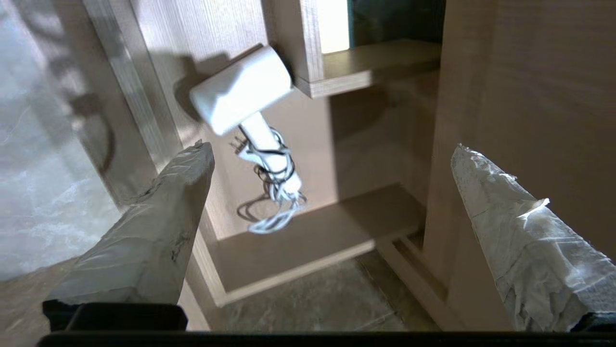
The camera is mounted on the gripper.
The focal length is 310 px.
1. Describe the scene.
A white hair dryer with its cord wrapped around the handle lies in an open wooden compartment with shelves. Two gripper fingers wrapped in worn, pale tape reach in from the left and right. Grey, stone-like surfaces are visible at the left and bottom.
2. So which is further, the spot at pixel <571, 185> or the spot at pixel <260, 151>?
spot at pixel <260, 151>
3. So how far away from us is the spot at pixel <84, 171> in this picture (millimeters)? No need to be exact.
654
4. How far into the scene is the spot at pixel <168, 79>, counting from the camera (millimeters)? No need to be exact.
393
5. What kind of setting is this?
A wooden cabinet or shelving unit
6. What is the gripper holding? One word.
Nothing
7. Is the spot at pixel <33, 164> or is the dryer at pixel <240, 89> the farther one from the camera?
spot at pixel <33, 164>
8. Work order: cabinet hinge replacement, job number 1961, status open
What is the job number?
Job number 1961
